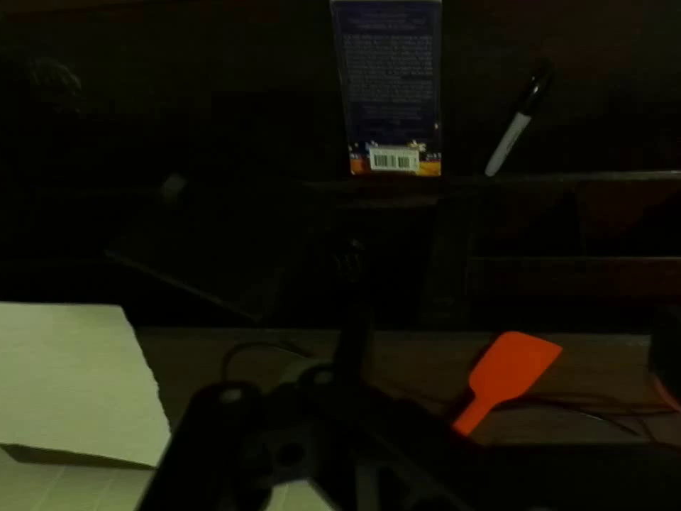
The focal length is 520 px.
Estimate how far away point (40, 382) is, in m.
0.570
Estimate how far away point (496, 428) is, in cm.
52.6
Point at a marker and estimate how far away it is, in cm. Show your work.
Pixel: (540, 80)
Endpoints: (491, 176), (548, 66)
Apparent span = √((548 − 491)² + (176 − 66)²) = 124 px
Actual span ≈ 13.5 cm
Depth = focal length × actual span / apparent span = 520 × 13.5 / 124 = 56.6 cm
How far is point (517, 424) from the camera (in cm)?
51.9
